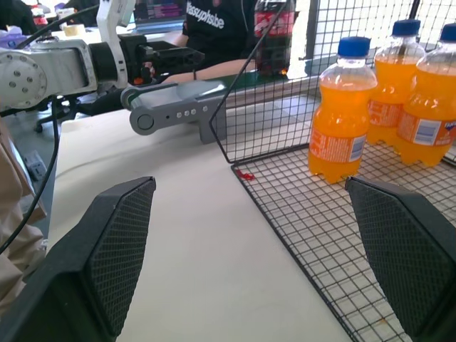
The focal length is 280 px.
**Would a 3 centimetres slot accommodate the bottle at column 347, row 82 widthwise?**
no

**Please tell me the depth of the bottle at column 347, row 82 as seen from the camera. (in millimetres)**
284

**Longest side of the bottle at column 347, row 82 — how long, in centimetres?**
16.0

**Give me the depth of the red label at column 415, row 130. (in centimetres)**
33.4

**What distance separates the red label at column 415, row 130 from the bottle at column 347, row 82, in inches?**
4.9

